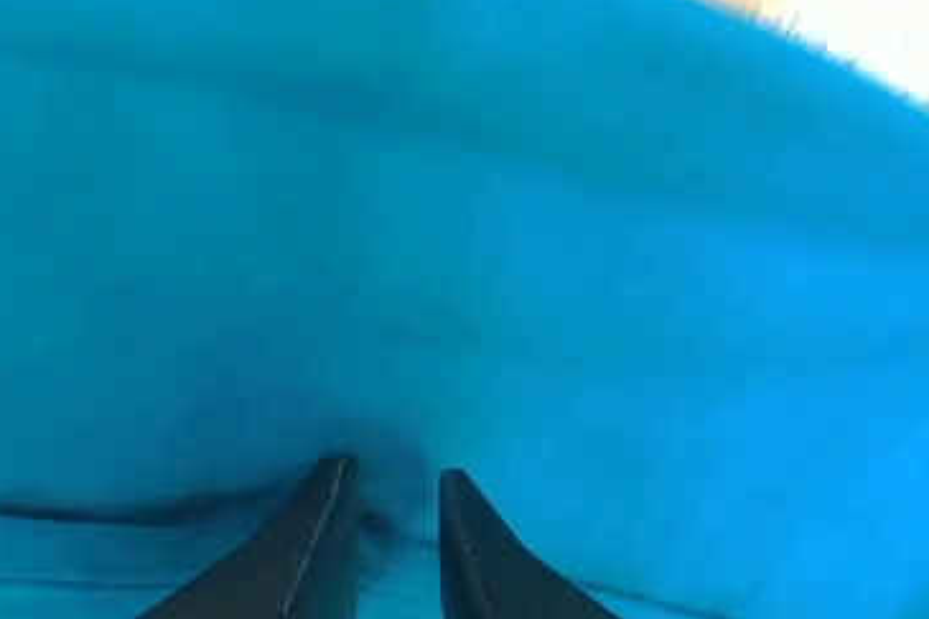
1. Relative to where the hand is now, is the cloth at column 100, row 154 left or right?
left
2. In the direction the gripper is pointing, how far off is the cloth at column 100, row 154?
0.7 in
